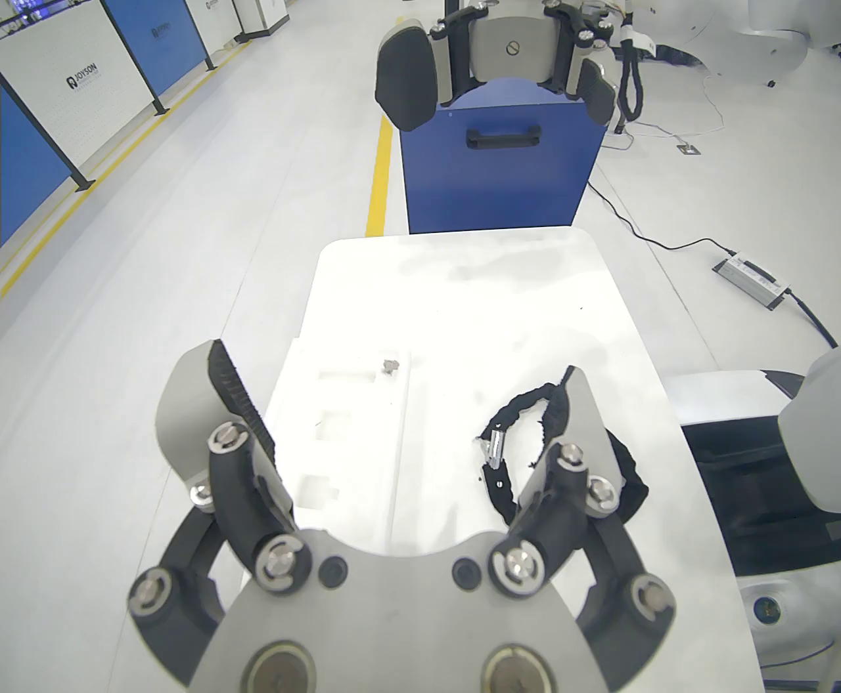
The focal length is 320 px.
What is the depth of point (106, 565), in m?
0.96
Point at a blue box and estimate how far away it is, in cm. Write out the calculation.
Position in the image: (460, 186)
Edges: (403, 159), (598, 148)
Span in pixels = √((598 − 403)² + (159 − 148)²) = 195 px
True span ≈ 40.8 cm
Distance = focal length × true span / span in pixels = 320 × 40.8 / 195 = 67.0 cm
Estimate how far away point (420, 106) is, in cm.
22.3
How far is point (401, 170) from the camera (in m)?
2.01
